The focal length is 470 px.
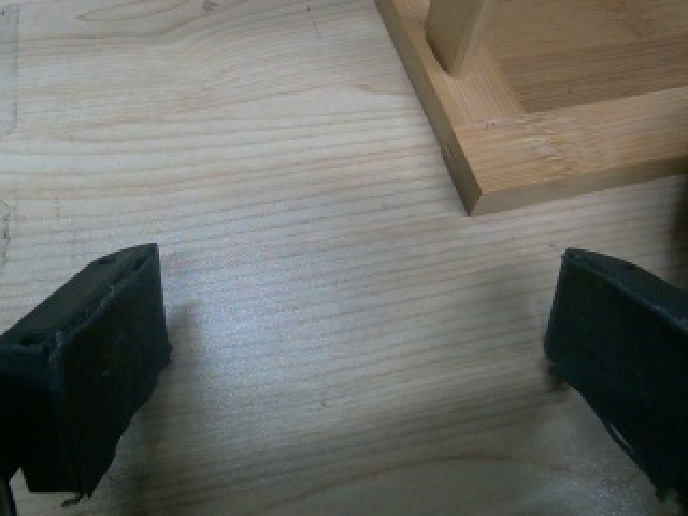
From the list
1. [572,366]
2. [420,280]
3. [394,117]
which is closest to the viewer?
[572,366]

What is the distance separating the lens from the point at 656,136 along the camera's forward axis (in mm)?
119

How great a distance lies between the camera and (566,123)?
11.8 cm

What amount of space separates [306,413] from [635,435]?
5.6 centimetres

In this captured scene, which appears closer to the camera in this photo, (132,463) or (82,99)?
(132,463)

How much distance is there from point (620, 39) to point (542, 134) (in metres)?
0.053

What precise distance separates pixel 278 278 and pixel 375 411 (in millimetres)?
36

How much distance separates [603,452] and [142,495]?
0.089 m

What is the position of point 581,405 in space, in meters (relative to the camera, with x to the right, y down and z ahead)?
(0.048, 0.030, 0.098)

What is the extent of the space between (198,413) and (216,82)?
91mm

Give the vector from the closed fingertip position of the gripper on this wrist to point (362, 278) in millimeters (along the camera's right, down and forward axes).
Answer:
(2, -3, -6)

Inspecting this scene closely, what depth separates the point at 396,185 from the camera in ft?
0.392

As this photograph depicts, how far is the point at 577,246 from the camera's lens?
11.5cm

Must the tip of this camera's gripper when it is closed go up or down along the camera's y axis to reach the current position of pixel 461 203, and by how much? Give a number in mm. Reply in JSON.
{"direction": "up", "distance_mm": 21}

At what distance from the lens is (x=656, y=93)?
4.89 inches

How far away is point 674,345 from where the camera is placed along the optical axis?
0.211ft

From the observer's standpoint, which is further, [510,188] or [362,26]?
[362,26]

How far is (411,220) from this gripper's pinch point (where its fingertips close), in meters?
0.022

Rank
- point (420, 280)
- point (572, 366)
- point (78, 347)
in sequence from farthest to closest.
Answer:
point (420, 280), point (572, 366), point (78, 347)

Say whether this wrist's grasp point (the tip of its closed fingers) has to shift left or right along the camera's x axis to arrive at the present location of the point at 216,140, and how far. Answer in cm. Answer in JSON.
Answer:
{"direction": "left", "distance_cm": 3.7}

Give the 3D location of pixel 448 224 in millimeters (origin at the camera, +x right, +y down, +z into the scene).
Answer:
(25, -8, 115)

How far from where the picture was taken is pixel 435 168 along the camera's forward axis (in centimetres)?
12.2

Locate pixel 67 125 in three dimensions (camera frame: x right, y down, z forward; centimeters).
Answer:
(-7.5, -3.6, 12.2)

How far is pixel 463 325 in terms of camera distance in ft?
0.341

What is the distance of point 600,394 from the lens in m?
0.078

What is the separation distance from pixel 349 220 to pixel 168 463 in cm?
6.6
